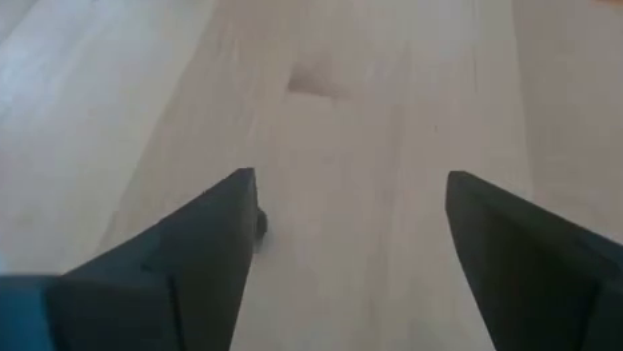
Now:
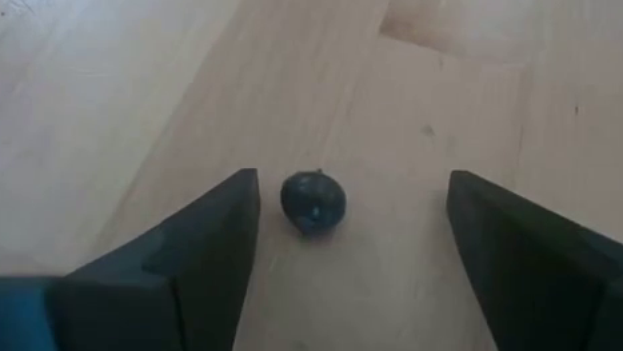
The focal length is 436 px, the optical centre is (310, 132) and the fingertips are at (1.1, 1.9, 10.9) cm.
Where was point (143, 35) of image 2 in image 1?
[102, 116]
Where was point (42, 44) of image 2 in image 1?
[20, 134]
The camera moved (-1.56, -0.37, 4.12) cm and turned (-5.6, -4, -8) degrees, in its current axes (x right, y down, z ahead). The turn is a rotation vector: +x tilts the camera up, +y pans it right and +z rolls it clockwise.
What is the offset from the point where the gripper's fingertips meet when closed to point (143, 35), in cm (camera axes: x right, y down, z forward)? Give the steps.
Match in image 1: (102, 116)
Lens distortion: small
Corrected for the turn = (102, 116) rotated by (5.6, 4, 8) degrees = (143, 48)
Parallax in y = 48 - 35 = 13 px
Pixels from centre = 48 - 132 = -84 px
Depth = (focal length · move down - pixels from centre · move ahead) / parallax = (436 · (-0.37) - (-84) · 4.12) / 13 = (-161.32 - (-346.08)) / 13 = 184.76 / 13 = 14.2 cm
Right of the camera = (x - centre x) · depth / focal length = (143 - 310) · 14.2 / 436 = -5.4 cm
Down from the camera = (y - centre y) · depth / focal length = (35 - 132) · 14.2 / 436 = -3.2 cm
From the fingertips = (right, down, depth) - fingertips = (-5.4, -3.2, 14.2) - (1.1, 1.9, 10.9) = (-6.5, -5.1, 3.3) cm
If I closed now, would that point be between the fingertips? no
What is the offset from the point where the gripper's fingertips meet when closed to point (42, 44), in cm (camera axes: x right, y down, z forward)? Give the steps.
Match in image 1: (20, 134)
Lens distortion: small
Corrected for the turn = (20, 134) rotated by (5.6, 4, 8) degrees = (65, 55)
Parallax in x = 65 - 42 = 23 px
Pixels from centre = 65 - 310 = -245 px
Depth = (focal length · move right - pixels from centre · move ahead) / parallax = (436 · (-1.56) - (-245) · 4.12) / 23 = (-680.16 - (-1009.4)) / 23 = 329.24 / 23 = 14.3 cm
Right of the camera = (x - centre x) · depth / focal length = (42 - 310) · 14.3 / 436 = -8.8 cm
Down from the camera = (y - centre y) · depth / focal length = (44 - 132) · 14.3 / 436 = -2.9 cm
From the fingertips = (right, down, depth) - fingertips = (-8.8, -2.9, 14.3) - (1.1, 1.9, 10.9) = (-9.9, -4.8, 3.4) cm
If I closed now, would that point be between the fingertips? no
